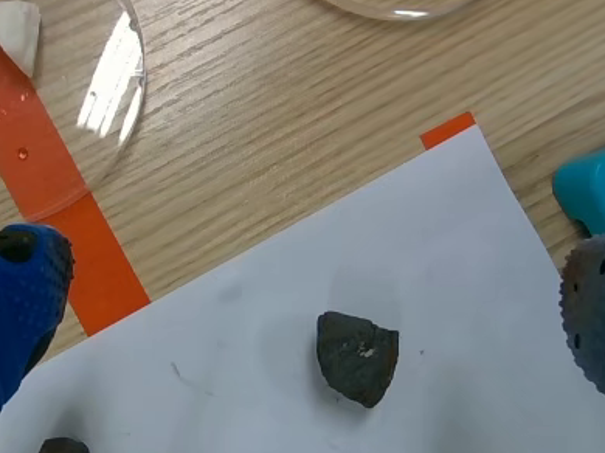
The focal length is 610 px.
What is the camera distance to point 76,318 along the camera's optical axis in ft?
0.542

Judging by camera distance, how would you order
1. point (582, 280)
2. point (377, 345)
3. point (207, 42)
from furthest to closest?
point (207, 42) > point (377, 345) > point (582, 280)

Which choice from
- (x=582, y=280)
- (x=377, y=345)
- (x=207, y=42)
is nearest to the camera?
(x=582, y=280)

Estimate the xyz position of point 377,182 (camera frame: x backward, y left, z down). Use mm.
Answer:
(-189, -22, -13)

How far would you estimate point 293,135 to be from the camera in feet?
0.612

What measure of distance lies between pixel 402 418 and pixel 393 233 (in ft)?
0.180

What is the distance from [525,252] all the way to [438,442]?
0.065 metres

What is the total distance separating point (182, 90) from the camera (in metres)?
0.181

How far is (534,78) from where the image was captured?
8.13 inches

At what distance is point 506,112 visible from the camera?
20.3 centimetres

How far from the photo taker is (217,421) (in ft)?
0.555

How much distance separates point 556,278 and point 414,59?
3.22 inches

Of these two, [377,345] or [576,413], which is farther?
[576,413]

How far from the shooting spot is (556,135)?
8.08 inches

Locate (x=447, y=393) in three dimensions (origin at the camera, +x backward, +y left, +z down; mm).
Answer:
(-185, -43, 50)

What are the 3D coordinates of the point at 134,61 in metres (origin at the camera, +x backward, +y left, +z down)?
(-0.179, 0.050, -0.049)

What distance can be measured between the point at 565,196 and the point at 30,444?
17.5cm

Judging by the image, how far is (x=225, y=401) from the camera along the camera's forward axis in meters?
0.171

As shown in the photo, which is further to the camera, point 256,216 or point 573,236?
point 573,236

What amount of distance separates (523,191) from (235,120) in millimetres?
94

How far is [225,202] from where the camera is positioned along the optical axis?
17.9 centimetres

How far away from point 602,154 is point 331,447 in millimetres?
121

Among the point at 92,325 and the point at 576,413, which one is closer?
the point at 92,325
